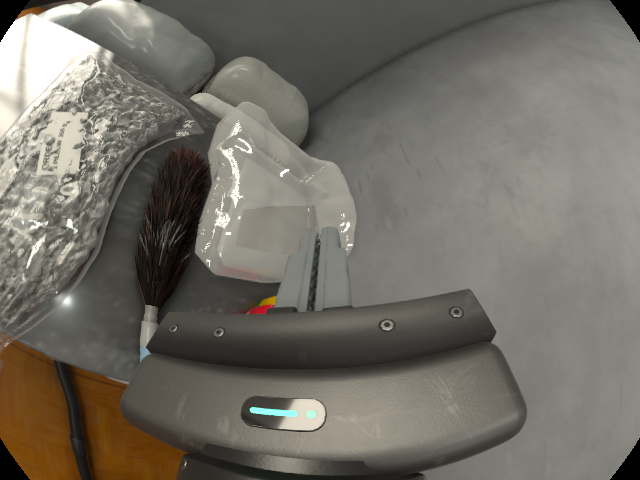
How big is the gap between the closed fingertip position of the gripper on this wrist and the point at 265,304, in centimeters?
30.6

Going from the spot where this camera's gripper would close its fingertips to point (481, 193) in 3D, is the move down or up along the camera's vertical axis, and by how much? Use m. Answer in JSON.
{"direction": "up", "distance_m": 0.088}

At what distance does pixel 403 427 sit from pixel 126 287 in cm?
36.9

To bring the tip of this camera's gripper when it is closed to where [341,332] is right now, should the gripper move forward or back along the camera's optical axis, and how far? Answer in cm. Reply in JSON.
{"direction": "back", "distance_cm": 9.6}

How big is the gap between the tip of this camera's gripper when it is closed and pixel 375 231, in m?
0.356

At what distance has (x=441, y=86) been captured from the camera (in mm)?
499

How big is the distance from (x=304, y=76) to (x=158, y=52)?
0.609m

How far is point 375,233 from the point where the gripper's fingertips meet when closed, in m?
0.353

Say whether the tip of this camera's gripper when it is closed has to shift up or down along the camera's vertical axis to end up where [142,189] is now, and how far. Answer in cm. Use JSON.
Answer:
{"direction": "up", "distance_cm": 8.9}

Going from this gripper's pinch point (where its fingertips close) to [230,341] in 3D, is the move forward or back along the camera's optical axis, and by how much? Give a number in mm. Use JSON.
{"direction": "back", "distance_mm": 94}

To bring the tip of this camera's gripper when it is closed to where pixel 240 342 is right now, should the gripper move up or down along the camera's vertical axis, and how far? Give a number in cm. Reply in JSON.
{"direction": "down", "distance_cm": 2.9}

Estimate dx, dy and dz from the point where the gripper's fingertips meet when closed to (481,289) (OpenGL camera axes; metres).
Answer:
(0.259, -0.079, -0.143)

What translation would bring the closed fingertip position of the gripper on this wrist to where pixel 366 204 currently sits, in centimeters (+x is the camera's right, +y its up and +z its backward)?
(11.1, 8.6, -38.1)

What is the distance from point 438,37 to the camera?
0.583 metres

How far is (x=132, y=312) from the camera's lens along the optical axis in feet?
0.779

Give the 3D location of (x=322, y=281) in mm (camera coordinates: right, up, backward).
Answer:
(1, -18, -99)

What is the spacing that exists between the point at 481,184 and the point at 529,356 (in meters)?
0.317

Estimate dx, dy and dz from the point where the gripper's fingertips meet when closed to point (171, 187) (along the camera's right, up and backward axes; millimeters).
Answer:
(-247, 88, -161)

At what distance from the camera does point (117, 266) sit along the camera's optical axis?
24.0cm

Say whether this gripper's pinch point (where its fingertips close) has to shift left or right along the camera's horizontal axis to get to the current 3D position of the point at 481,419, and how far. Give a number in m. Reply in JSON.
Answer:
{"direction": "right", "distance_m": 0.031}
